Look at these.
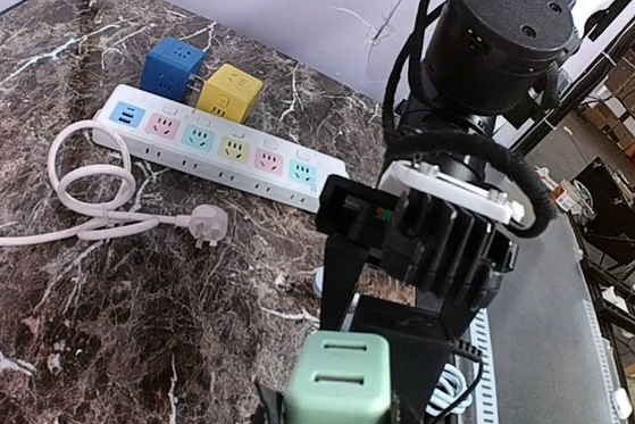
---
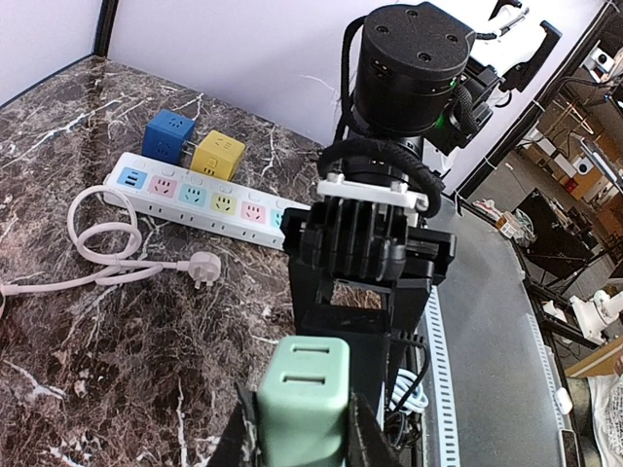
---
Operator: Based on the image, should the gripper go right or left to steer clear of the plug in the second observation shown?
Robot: right
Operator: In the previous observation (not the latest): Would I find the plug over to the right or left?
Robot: left
